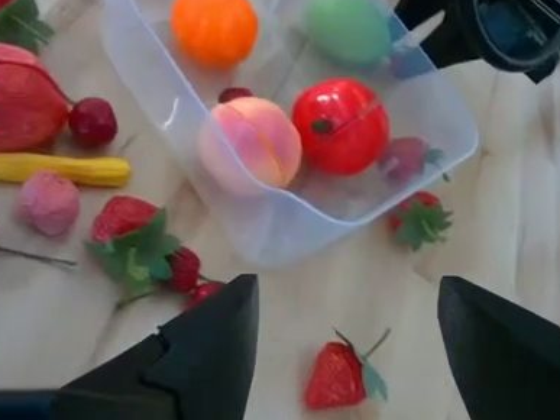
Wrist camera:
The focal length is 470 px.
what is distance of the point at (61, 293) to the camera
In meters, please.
0.211

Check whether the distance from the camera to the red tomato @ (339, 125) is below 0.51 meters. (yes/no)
yes

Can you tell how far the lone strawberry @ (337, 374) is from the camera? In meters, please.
0.220

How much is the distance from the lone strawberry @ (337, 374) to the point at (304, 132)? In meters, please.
0.133

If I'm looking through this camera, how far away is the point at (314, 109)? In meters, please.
0.267

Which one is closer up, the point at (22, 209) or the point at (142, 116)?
point at (22, 209)

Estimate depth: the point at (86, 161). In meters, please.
0.230

